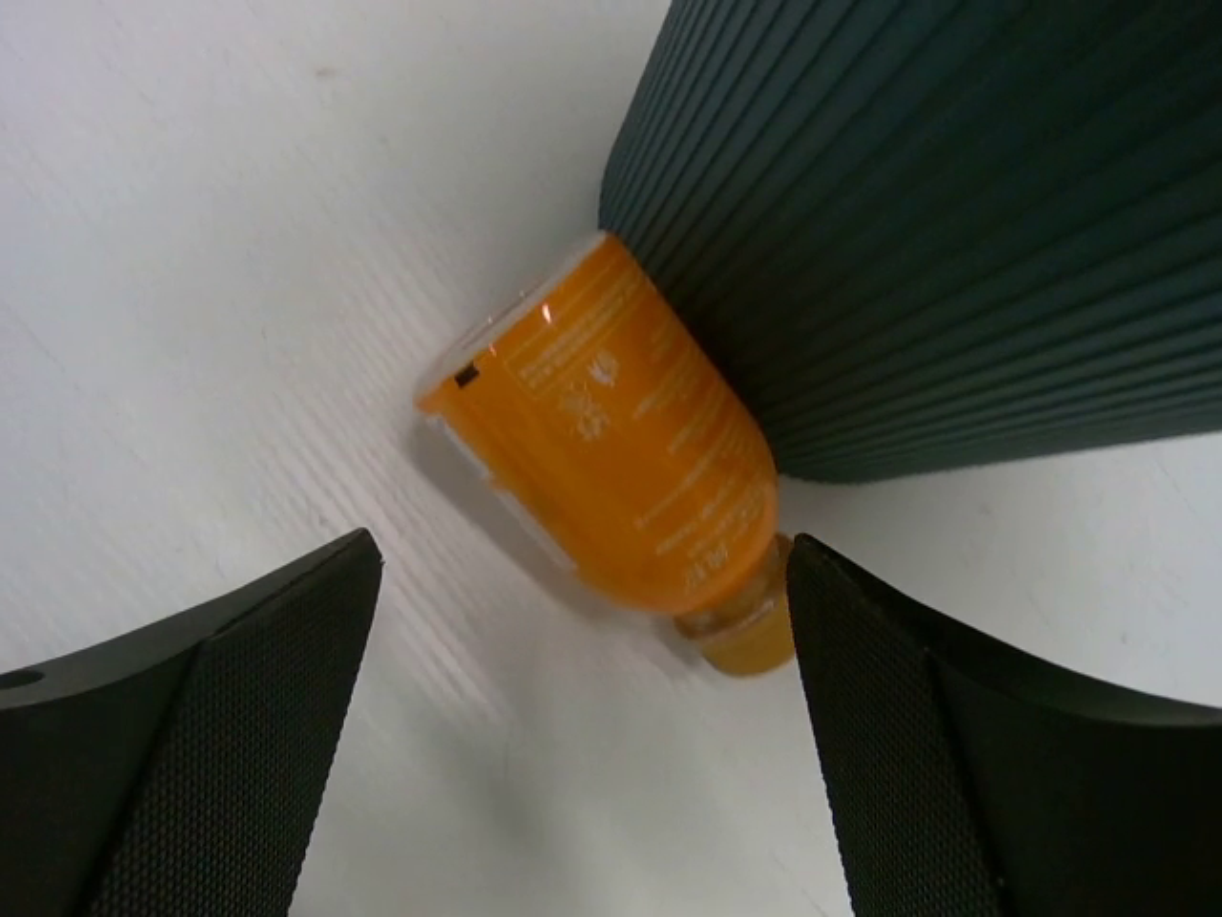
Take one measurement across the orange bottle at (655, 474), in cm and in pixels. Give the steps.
Actual size: about 5.7 cm
Edges: (555, 552), (743, 407)
Size in pixels = sqrt((743 - 555)^2 + (552 - 407)^2) = 237 px
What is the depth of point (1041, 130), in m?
0.094
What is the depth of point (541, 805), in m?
0.202
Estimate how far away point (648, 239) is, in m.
0.199
